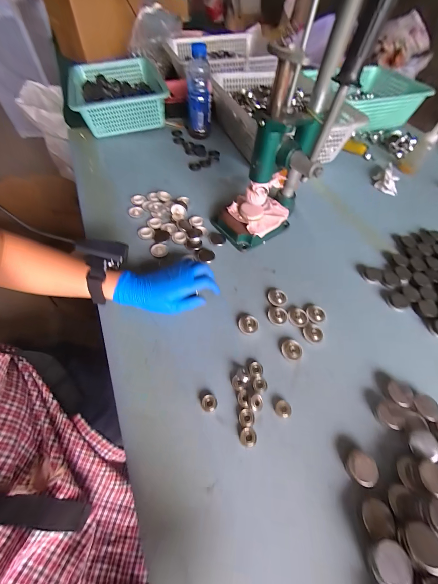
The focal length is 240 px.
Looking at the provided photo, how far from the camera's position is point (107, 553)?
34.5cm

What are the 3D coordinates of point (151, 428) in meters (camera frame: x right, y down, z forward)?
(-0.086, 0.174, 0.300)

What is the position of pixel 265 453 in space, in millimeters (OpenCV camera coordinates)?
(59, 205, 299)

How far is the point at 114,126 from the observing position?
2.356 feet

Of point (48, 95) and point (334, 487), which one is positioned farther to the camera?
point (48, 95)

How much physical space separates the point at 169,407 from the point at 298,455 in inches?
6.98

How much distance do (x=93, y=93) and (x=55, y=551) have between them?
1223mm

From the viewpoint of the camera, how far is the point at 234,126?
0.689m

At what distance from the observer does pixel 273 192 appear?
539 mm

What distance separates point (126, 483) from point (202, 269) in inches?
14.58

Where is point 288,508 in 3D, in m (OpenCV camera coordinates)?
(0.080, 0.250, 0.271)

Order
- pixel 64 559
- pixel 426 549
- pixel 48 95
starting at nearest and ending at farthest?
pixel 426 549, pixel 64 559, pixel 48 95

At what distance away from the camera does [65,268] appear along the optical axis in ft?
1.205

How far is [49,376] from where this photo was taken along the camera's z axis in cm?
36.9

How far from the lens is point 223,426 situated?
1.013ft

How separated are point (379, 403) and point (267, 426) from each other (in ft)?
0.549

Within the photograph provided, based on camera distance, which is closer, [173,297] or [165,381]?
[165,381]

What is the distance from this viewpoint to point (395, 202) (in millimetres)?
650

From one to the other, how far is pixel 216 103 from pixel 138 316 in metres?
0.698

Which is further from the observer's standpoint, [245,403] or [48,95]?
[48,95]

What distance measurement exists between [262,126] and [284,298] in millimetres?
277

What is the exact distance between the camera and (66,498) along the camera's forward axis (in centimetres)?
31.4

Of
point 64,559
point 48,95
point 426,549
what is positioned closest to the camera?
point 426,549
